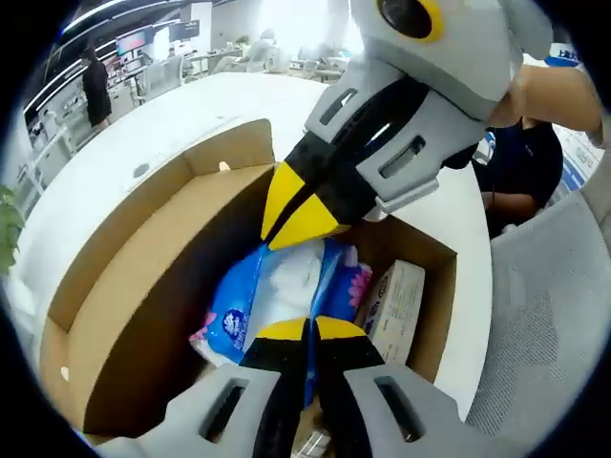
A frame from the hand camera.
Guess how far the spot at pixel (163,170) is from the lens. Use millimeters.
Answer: Approximately 188 millimetres.
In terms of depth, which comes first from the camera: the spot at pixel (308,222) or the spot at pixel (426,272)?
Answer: That would be the spot at pixel (308,222).
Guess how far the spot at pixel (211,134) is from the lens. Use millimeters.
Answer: I'd estimate 330 millimetres.
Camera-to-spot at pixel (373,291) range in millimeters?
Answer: Around 154 millimetres.
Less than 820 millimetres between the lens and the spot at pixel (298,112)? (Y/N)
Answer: Y
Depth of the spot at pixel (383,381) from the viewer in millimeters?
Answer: 51 millimetres or so.
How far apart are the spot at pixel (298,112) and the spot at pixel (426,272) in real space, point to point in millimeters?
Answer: That's roughly 433 millimetres.
